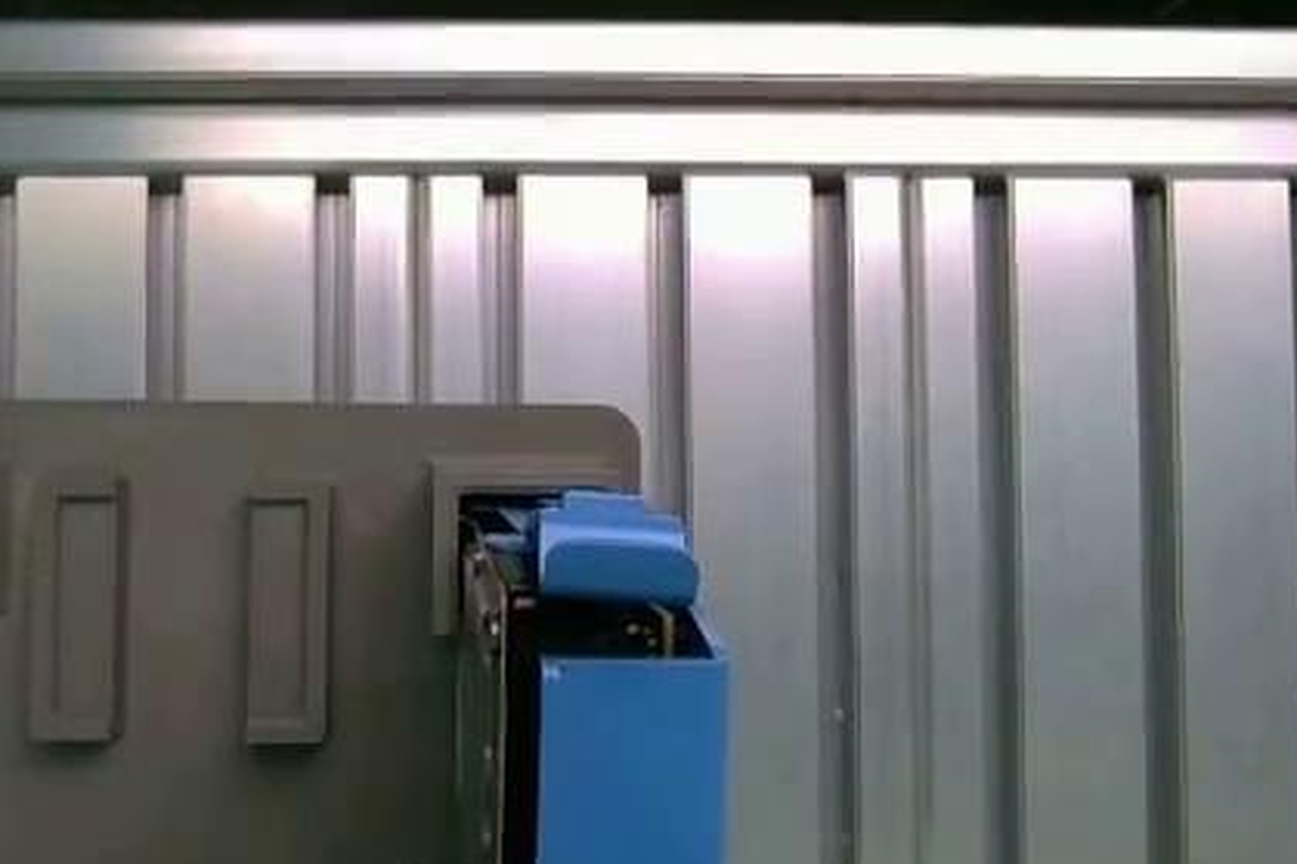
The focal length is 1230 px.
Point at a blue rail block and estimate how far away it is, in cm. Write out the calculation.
Pixel: (608, 549)
Opposite edges: (536, 542), (687, 552)
Size in pixels = √((687 − 536)² + (552 − 542)²) = 151 px
Physical size ≈ 1.6 cm
Depth = focal length × physical size ÷ size in pixels = 1230 × 1.6 ÷ 151 = 13.0 cm
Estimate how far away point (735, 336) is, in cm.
29.4
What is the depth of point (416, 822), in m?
0.277
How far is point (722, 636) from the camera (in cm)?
29.1
